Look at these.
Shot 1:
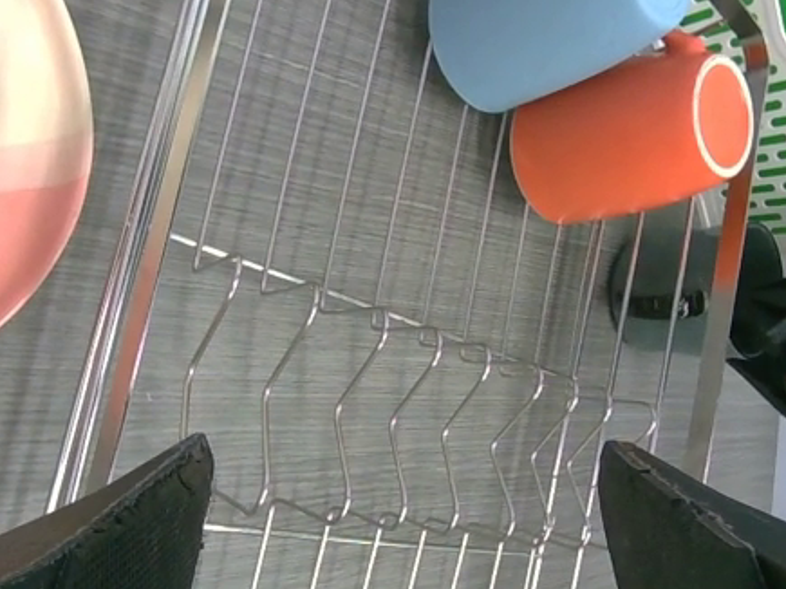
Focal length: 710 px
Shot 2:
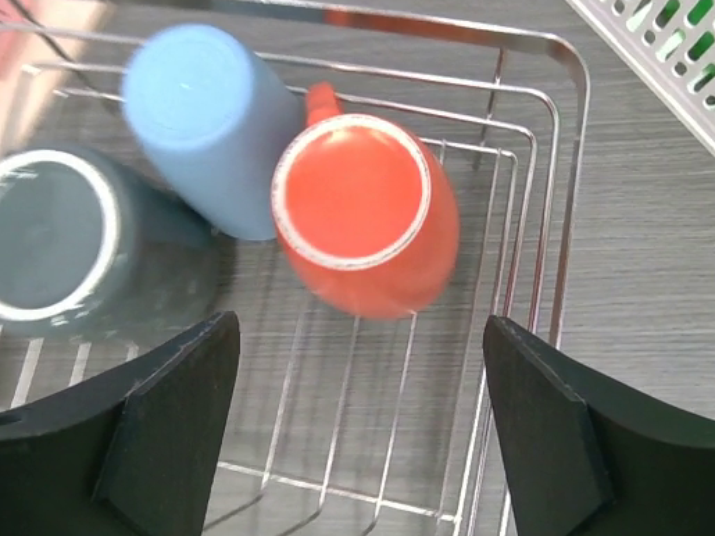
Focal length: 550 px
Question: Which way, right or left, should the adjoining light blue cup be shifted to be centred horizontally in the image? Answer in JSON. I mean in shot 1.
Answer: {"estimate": "left"}

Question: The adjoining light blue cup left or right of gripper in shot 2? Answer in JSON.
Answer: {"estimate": "left"}

